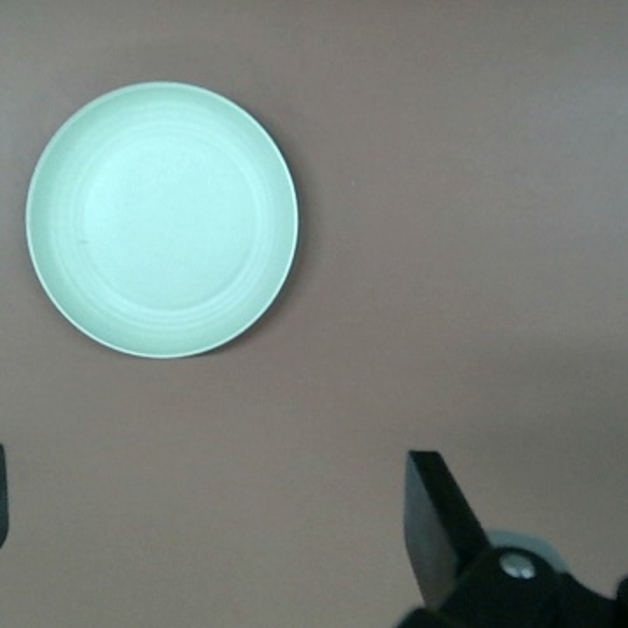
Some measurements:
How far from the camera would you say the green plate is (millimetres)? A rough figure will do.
577
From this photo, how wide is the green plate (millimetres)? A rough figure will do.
229
